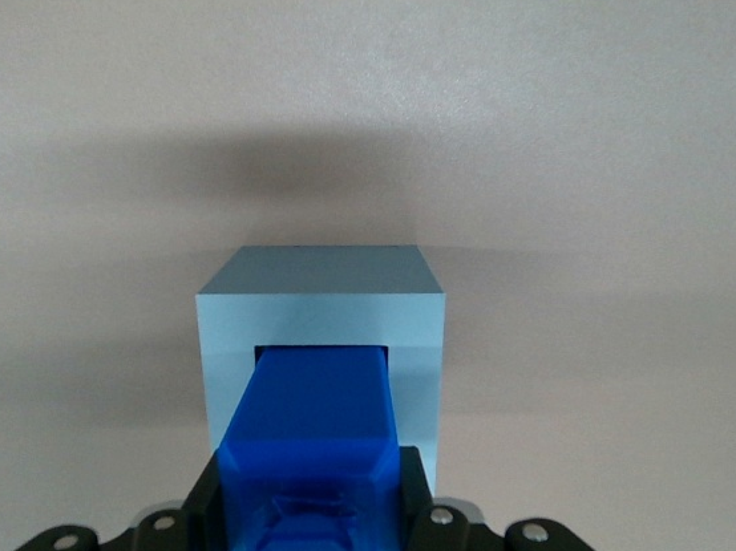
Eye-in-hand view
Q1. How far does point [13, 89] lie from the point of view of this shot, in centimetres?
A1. 23.5 centimetres

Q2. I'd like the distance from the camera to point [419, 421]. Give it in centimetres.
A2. 19.9 centimetres

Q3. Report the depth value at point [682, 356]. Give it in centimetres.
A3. 28.4 centimetres

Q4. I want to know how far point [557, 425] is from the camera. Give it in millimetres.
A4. 293 millimetres

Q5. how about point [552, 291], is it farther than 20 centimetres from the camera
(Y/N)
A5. Y

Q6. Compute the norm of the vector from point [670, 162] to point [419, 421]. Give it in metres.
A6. 0.180 metres

